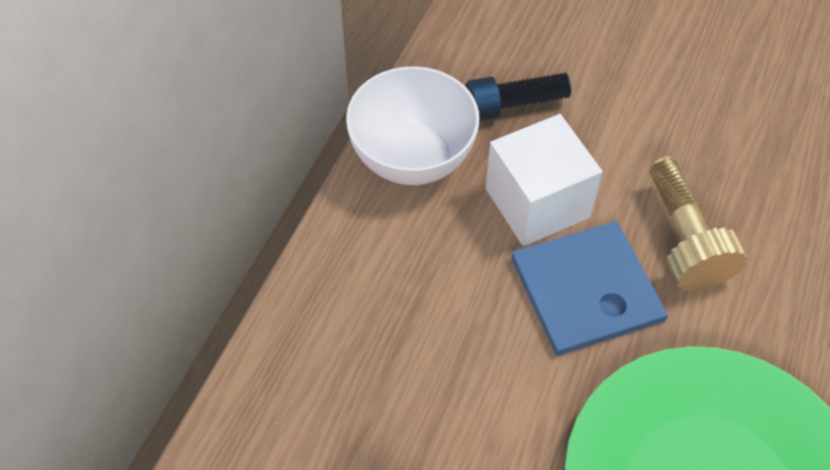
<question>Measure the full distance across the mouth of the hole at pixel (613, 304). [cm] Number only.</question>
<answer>1.8</answer>
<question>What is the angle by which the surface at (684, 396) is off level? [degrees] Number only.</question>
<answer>25</answer>
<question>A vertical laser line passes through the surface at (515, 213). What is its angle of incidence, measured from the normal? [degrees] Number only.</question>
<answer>90</answer>
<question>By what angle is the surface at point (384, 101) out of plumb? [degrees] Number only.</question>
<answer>25</answer>
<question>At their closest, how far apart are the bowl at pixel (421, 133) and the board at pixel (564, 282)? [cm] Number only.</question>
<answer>7.0</answer>
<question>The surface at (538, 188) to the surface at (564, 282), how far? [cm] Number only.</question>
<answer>6.6</answer>
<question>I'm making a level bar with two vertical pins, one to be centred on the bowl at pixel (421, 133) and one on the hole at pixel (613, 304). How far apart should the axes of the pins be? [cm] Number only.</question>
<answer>18.3</answer>
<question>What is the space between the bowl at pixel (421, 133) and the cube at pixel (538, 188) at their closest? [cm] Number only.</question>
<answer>1.4</answer>
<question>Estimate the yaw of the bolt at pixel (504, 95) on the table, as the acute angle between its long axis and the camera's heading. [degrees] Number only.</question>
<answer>78</answer>
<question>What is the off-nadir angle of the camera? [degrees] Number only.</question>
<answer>32</answer>
